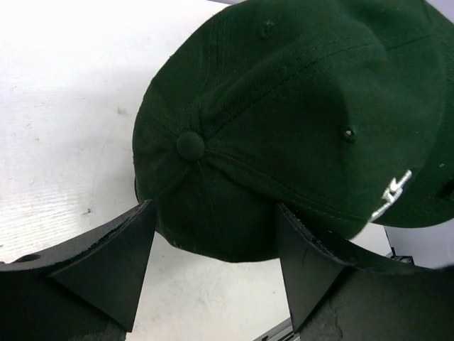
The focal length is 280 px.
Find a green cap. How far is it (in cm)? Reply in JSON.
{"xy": [305, 104], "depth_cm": 12.3}
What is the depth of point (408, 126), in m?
0.133
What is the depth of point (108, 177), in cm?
43.0
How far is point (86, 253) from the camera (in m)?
0.079
